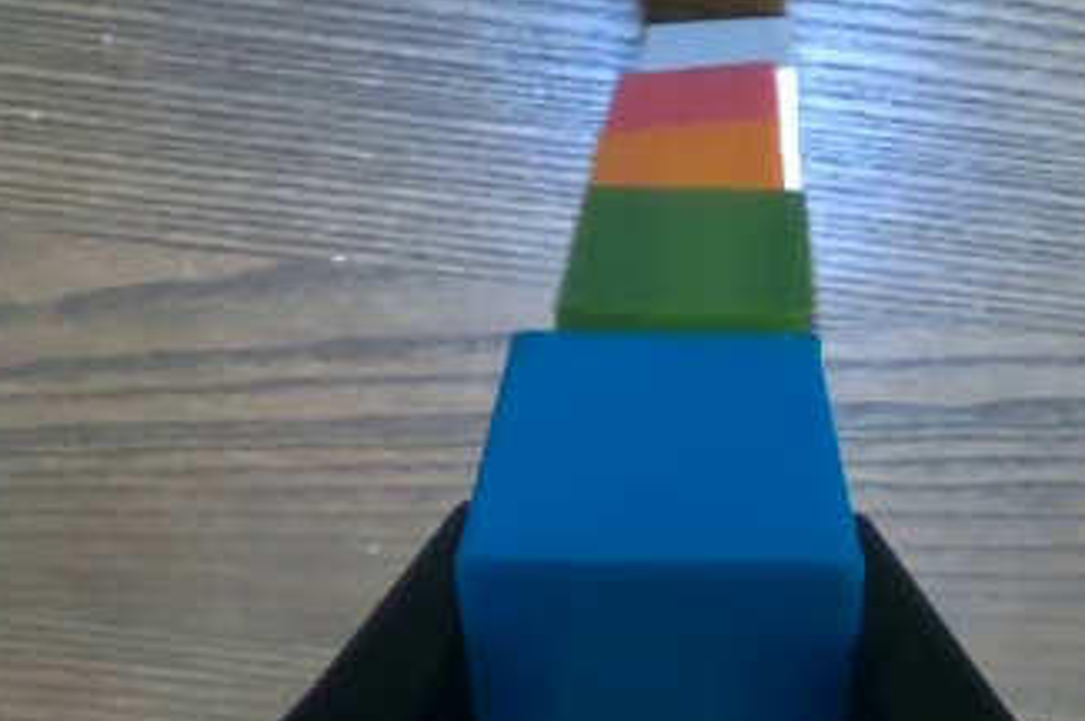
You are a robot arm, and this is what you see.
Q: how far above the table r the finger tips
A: 12 cm
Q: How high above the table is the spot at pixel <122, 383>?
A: 0 cm
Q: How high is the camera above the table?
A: 19 cm
